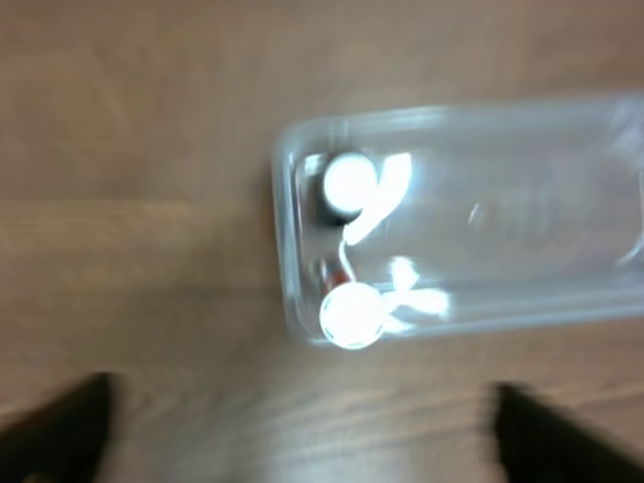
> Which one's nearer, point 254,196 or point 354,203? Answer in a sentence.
It looks like point 354,203 is nearer.
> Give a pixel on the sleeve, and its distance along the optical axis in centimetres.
I can't spot any sleeve.
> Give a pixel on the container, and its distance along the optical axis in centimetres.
542,215, 36.3cm
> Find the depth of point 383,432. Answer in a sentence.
I'd say 36.4cm.
